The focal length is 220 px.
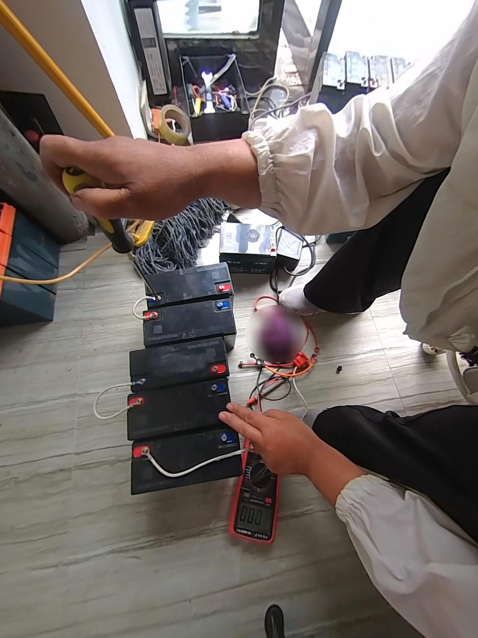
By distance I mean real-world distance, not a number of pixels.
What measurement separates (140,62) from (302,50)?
115.1cm

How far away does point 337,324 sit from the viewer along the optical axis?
2.047 feet

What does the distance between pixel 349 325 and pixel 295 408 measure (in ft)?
0.913

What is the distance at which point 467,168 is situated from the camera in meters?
0.159

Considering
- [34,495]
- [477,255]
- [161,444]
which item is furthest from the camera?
[34,495]

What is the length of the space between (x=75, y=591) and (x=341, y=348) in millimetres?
781

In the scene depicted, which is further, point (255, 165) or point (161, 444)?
point (161, 444)

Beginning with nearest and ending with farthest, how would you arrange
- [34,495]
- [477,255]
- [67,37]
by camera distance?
[477,255] < [34,495] < [67,37]

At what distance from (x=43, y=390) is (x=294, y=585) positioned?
0.709 meters

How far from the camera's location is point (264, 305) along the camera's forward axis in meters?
0.631

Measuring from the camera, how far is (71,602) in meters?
0.435

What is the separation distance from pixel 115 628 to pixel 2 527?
0.304 metres

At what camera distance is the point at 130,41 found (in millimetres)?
700

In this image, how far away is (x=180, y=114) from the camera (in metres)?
0.758

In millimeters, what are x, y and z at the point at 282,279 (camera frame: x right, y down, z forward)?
(129, -116, 657)

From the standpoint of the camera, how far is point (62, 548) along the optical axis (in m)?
0.455

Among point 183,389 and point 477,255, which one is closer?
point 477,255

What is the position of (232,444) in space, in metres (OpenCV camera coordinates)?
(-0.010, 0.210, 0.369)

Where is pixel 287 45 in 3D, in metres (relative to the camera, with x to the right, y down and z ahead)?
(0.274, -1.559, 1.257)

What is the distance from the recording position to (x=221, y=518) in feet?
1.572

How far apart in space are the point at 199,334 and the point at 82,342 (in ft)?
1.224

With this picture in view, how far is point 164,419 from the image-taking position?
0.375 m
